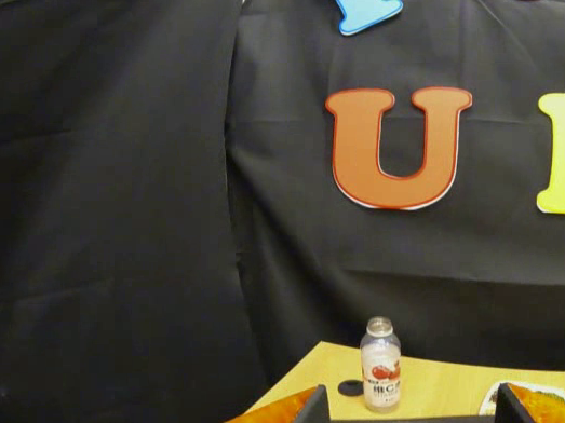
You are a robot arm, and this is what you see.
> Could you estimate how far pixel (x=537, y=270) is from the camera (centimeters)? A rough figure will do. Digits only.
55
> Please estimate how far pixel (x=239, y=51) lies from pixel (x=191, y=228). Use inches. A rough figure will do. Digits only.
21
